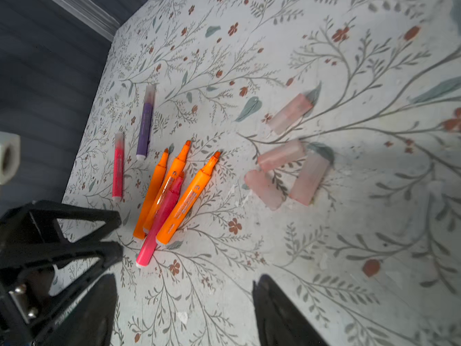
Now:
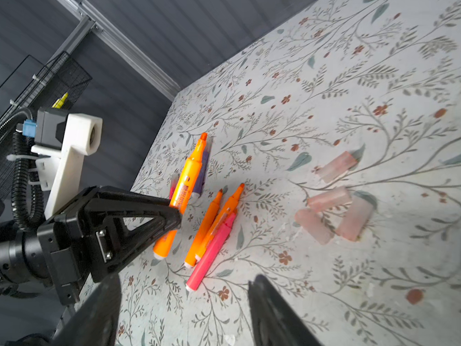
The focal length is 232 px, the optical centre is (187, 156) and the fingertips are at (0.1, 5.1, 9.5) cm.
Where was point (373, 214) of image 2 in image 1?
[329, 171]
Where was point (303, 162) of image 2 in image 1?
[253, 110]
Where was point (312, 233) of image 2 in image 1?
[262, 196]
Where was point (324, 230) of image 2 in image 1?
[276, 193]
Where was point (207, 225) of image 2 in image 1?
[154, 192]
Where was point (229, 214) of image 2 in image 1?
[176, 179]
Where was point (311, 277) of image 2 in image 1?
[261, 248]
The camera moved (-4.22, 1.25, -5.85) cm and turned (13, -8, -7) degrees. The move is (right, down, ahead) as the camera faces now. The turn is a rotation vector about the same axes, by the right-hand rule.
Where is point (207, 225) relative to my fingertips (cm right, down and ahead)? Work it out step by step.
Same point in image 1: (154, 192)
Lens distortion: small
With the camera's turn undone = (154, 192) rotated by (-13, 8, 7) degrees = (178, 245)
Disparity in x = 178 − 207 = -29 px
Pixels from centre = 178 − 187 = -9 px
Depth = (focal length × move right − pixels from centre × move ahead) ÷ disparity = (232 × (-4.22) − (-9) × (-5.85)) ÷ (-29) = (-979.04 − 52.65) ÷ (-29) = -1031.69 ÷ (-29) = 35.6 cm
Right of the camera ≈ 3.1 cm
Down from the camera ≈ 9.8 cm
Offset = (right, down, depth) − fingertips = (3.1, 9.8, 35.6) − (0.1, 5.1, 9.5) = (3.0, 4.7, 26.1) cm
Between the fingers? no
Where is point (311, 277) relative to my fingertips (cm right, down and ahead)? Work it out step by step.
Same point in image 1: (261, 248)
Lens distortion: small
With the camera's turn undone = (261, 248) rotated by (-13, 8, 7) degrees = (294, 337)
Disparity in y = 337 − 277 = 60 px
Pixels from centre = 337 − 156 = 181 px
Depth = (focal length × move down − pixels from centre × move ahead) ÷ disparity = (232 × 1.25 − 181 × (-5.85)) ÷ 60 = (290 − (-1058.85)) ÷ 60 = 1348.85 ÷ 60 = 22.5 cm
Right of the camera ≈ 12.0 cm
Down from the camera ≈ 10.9 cm
Offset = (right, down, depth) − fingertips = (12.0, 10.9, 22.5) − (0.1, 5.1, 9.5) = (11.9, 5.8, 13.0) cm
Between the fingers? no
